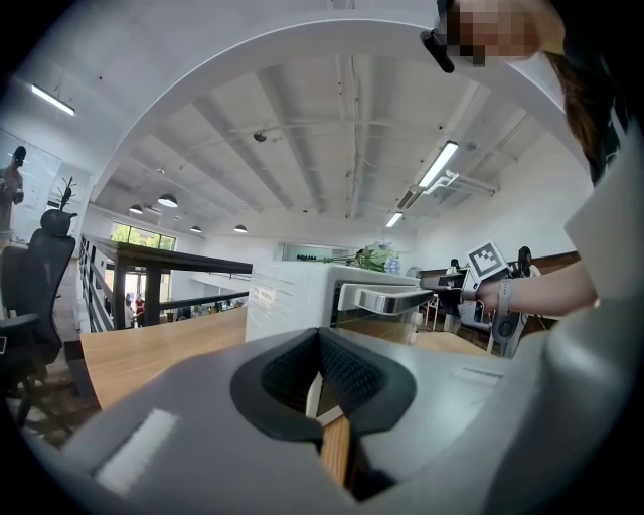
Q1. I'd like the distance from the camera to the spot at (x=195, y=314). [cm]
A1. Roughly 670.1 cm

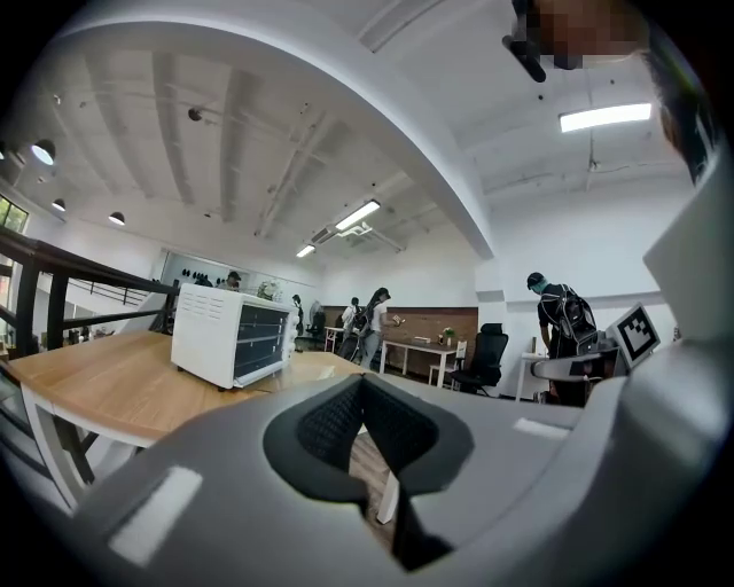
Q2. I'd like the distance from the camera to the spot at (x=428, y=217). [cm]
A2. Roughly 328.1 cm

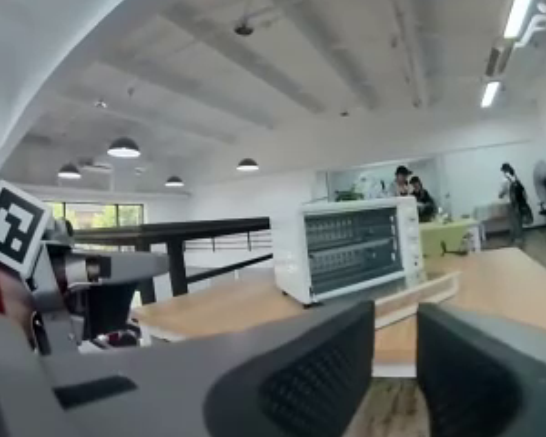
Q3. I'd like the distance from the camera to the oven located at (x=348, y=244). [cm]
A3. Roughly 78.0 cm

